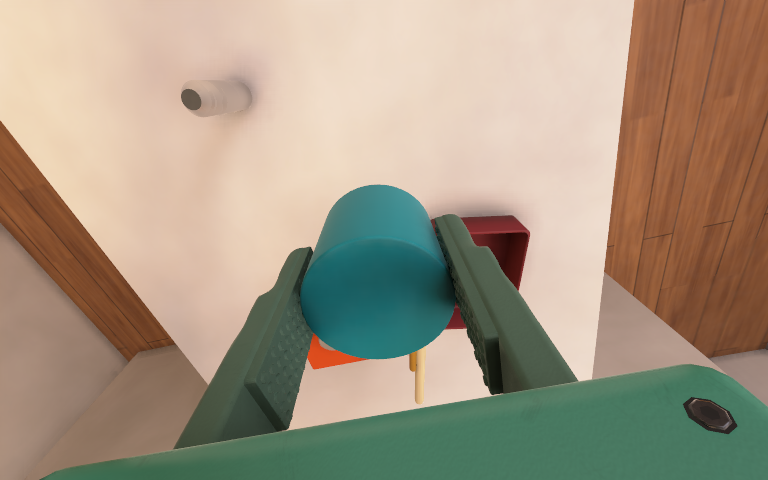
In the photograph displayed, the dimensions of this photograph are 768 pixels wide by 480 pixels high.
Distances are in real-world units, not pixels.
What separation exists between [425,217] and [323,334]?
6.4 centimetres

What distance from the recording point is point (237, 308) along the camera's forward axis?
482mm

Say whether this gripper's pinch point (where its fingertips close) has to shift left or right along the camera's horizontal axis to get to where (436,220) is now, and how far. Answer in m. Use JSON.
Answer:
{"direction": "right", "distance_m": 0.026}

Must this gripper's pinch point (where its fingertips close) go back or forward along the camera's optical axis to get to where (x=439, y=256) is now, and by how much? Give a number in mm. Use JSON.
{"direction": "back", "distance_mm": 43}

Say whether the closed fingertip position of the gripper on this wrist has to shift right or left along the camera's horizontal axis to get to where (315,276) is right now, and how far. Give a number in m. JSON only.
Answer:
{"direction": "left", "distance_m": 0.020}

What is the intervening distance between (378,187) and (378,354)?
2.86 inches

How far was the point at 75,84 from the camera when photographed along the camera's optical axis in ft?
1.09

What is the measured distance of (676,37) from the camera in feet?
3.41

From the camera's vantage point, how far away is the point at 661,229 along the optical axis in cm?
138.4

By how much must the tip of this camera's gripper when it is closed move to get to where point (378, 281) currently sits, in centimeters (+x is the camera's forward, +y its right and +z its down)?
(-4.3, 0.1, 1.3)

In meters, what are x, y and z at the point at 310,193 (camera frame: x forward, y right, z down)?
(0.395, -0.097, -0.061)

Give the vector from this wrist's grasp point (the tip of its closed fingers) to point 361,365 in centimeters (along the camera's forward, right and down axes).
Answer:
(40.1, -3.8, 22.7)

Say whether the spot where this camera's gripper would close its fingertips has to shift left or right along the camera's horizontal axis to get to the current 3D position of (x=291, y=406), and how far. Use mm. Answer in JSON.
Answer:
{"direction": "left", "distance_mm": 24}

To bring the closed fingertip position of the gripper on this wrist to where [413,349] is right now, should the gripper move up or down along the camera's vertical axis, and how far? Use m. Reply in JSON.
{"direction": "down", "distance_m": 0.041}

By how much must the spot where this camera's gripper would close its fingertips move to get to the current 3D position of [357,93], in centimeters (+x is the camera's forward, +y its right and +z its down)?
(19.5, -2.7, -16.8)

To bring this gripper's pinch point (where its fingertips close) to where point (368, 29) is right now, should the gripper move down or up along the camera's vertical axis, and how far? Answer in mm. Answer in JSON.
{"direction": "up", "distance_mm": 222}

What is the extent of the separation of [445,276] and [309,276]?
0.05m

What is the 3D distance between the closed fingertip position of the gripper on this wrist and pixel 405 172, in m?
0.26

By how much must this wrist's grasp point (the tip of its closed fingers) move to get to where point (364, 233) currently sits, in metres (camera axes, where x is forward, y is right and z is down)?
(-0.049, -0.003, -0.004)

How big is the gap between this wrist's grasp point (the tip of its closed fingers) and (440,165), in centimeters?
26.5
